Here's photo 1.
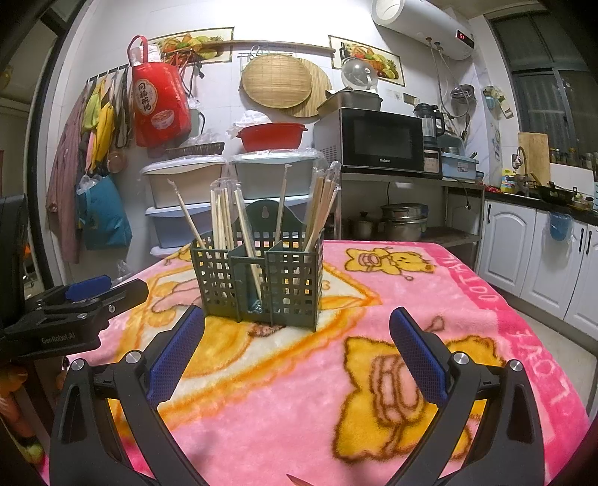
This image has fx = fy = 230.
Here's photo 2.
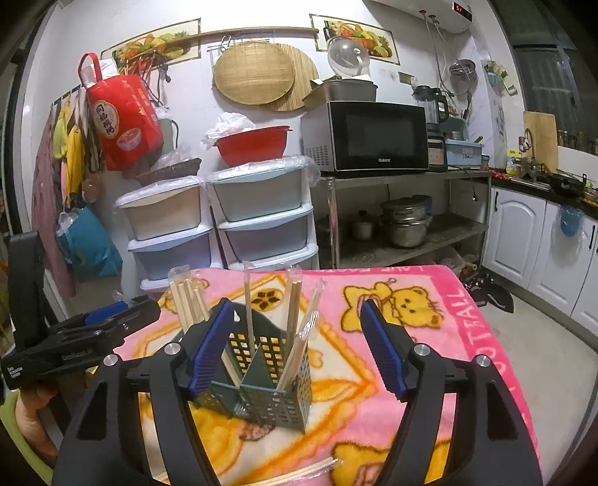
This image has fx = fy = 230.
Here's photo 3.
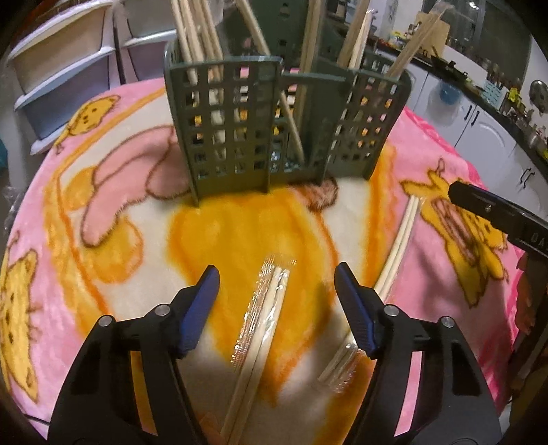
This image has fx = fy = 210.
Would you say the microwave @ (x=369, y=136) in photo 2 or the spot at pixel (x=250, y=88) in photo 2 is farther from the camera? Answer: the spot at pixel (x=250, y=88) in photo 2
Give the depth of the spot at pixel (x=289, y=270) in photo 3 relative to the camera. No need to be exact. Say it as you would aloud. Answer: thirteen centimetres
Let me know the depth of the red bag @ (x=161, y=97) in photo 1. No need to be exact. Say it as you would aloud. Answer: sixty-nine centimetres
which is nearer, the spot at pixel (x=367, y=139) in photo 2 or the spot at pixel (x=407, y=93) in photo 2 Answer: the spot at pixel (x=367, y=139) in photo 2
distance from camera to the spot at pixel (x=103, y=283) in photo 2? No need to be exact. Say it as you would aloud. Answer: eighty-nine centimetres
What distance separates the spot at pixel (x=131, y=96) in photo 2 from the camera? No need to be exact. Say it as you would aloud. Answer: fifty-seven centimetres
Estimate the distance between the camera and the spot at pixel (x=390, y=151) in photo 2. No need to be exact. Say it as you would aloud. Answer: seventy-four centimetres
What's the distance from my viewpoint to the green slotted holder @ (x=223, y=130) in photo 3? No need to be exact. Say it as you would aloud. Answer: twelve centimetres
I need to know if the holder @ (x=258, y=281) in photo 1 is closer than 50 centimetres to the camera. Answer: yep
